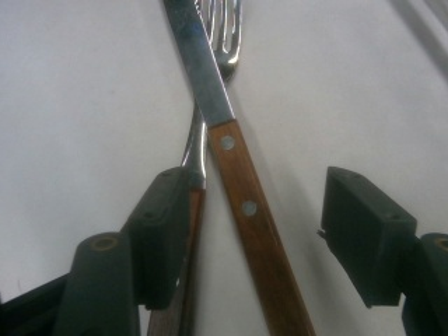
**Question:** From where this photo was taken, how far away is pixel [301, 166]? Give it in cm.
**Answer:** It's 12.9 cm away.

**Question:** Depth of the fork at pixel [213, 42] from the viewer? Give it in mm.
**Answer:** Maybe 143 mm.

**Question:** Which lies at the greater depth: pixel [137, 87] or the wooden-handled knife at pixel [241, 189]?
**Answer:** pixel [137, 87]

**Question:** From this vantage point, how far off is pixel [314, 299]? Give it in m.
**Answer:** Around 0.120 m.

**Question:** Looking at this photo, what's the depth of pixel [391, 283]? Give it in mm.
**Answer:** 68 mm from the camera.

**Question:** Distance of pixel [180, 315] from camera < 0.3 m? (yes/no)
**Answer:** Yes.

